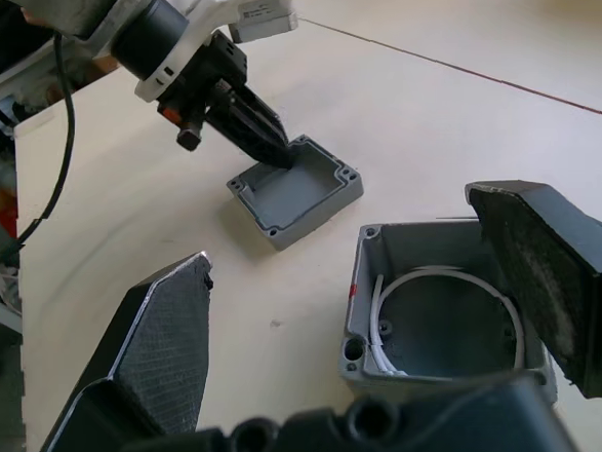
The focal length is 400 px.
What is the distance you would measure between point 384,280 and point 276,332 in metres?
0.071

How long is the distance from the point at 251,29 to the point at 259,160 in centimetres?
9.4

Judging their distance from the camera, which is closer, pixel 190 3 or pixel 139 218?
pixel 190 3

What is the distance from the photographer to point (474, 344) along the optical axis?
18.0 cm

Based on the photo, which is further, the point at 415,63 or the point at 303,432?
the point at 415,63

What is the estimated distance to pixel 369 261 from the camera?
0.651 feet

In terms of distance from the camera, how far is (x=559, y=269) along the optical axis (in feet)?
0.219

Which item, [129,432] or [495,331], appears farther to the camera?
[495,331]

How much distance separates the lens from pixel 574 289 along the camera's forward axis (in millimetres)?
64

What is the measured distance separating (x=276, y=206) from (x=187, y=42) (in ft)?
0.396

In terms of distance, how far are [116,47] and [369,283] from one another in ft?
0.657

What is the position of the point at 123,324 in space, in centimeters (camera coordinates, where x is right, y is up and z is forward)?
(-3.2, -1.8, 7.2)

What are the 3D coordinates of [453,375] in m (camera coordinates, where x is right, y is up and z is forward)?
(0.067, -0.066, 0.176)

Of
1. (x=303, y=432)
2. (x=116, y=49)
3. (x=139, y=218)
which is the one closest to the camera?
(x=303, y=432)

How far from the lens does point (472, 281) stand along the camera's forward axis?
19.4 centimetres

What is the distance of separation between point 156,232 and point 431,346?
238 mm

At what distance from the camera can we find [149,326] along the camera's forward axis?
0.074 meters

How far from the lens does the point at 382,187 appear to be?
0.899 feet

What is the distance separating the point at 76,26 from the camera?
0.732 feet

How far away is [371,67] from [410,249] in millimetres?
247

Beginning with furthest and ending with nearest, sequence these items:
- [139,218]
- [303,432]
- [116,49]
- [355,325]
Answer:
[139,218]
[116,49]
[355,325]
[303,432]

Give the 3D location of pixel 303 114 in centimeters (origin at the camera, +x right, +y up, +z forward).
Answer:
(0.2, 10.2, 36.5)

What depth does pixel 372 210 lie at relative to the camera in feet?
0.870
